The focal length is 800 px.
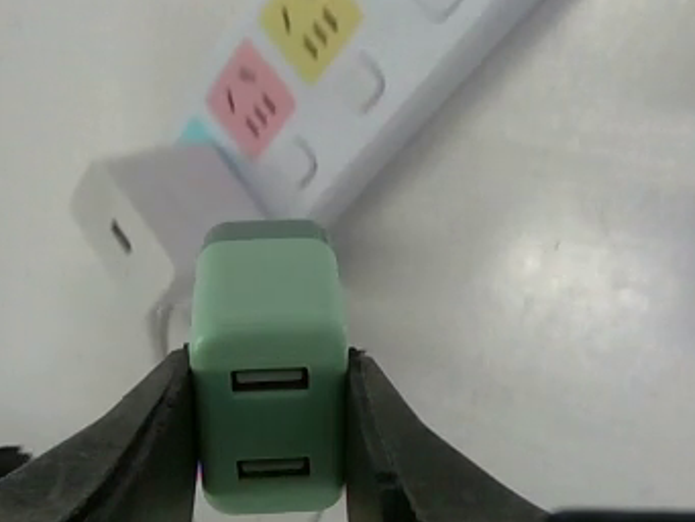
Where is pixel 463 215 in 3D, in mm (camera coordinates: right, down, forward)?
(43, -17, 300)

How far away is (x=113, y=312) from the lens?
0.441 metres

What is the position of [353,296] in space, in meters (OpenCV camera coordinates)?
(0.002, 0.015, 0.339)

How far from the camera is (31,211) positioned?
463 millimetres

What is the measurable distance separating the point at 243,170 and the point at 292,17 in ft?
0.209

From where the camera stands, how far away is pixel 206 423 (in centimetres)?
10.5

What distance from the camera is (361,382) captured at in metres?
0.128

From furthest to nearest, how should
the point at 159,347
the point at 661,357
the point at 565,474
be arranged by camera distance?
the point at 159,347
the point at 565,474
the point at 661,357

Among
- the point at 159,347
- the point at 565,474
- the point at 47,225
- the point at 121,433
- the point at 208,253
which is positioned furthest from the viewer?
the point at 47,225

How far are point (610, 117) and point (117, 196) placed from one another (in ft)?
0.550

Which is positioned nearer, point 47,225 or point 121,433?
point 121,433

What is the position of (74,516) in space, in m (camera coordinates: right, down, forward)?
(-0.026, 0.024, 0.074)

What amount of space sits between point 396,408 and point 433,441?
1.4cm

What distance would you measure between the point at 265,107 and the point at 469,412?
0.143 metres

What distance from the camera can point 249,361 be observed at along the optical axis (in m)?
0.129

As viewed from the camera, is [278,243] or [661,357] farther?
[661,357]

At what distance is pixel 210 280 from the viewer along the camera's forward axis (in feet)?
0.464

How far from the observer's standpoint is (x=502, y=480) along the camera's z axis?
12.58 inches

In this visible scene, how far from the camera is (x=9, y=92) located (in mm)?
446

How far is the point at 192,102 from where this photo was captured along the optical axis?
32.3 centimetres

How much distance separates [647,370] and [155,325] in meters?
0.249

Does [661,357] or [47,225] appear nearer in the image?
[661,357]

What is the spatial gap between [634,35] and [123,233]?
7.11 inches
